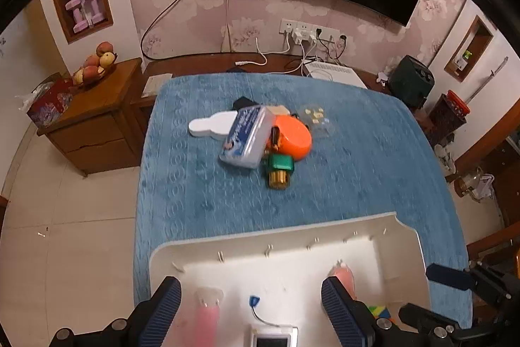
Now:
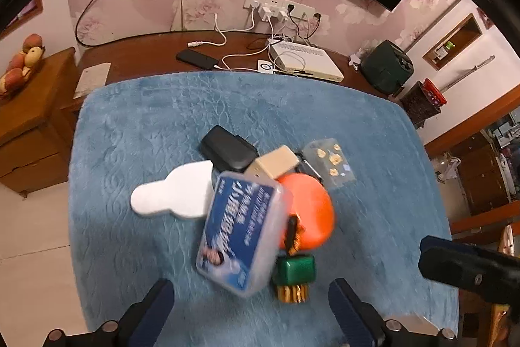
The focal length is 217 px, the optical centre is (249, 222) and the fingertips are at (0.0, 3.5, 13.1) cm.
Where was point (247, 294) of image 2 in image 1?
[244, 163]
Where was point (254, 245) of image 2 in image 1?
[249, 132]
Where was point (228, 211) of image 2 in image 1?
[239, 123]
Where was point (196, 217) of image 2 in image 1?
[224, 134]
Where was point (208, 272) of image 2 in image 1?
[225, 156]
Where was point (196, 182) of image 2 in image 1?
[227, 119]
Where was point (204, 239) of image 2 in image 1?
[226, 140]
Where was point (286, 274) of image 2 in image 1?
[272, 163]
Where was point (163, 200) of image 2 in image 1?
[207, 126]
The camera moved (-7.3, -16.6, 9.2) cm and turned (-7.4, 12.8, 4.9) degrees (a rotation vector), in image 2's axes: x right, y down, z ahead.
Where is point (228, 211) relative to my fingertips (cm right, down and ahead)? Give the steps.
Match in image 1: (239, 123)
Lens distortion: too large to triangulate
Depth ≈ 16.6 cm
Right of the camera = (x - centre x) * depth / focal length = (228 - 249) * 16.6 / 217 = -1.6 cm
Down from the camera = (y - centre y) * depth / focal length = (211 - 222) * 16.6 / 217 = -0.8 cm
From the fingertips = (right, down, depth) - fingertips = (-1.6, -0.8, 16.6) - (0.0, 3.5, 13.1) = (-1.6, -4.3, 3.5) cm
Would the fingertips close on that exact spot? no
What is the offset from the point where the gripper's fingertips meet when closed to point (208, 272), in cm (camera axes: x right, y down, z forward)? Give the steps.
Match in image 1: (225, 156)
Lens distortion: small
Corrected for the turn = (225, 156) rotated by (7.4, -12.8, -4.9) degrees = (164, 124)
Parallax in y = 124 - 272 = -148 px
Pixels from centre = 124 - 222 = -98 px
Depth = (focal length * move down - pixels from centre * move ahead) / parallax = (217 * (-16.6) - (-98) * 9.2) / (-148) = (-3602.2 - (-901.6)) / (-148) = -2700.6 / (-148) = 18.2 cm
Right of the camera ≈ -3.6 cm
Down from the camera ≈ 4.4 cm
From the fingertips = (right, down, depth) - fingertips = (-3.6, 4.4, 18.2) - (0.0, 3.5, 13.1) = (-3.6, 0.9, 5.1) cm
Would the fingertips close on that exact spot? no
